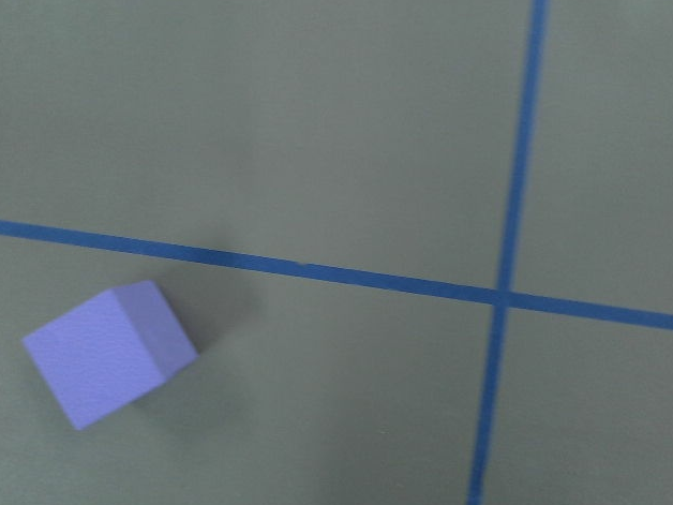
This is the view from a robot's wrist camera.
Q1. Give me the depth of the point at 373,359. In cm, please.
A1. From the viewpoint of this photo, the point at 373,359 is 33.0 cm away.

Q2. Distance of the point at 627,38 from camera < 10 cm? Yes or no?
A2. no

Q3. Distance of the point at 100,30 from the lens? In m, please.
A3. Along the camera's viewing axis, the point at 100,30 is 0.325 m out.

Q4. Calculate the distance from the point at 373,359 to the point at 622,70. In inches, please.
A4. Measured in 3D, the distance from the point at 373,359 to the point at 622,70 is 9.5 in.

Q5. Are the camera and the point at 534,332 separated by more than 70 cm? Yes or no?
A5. no

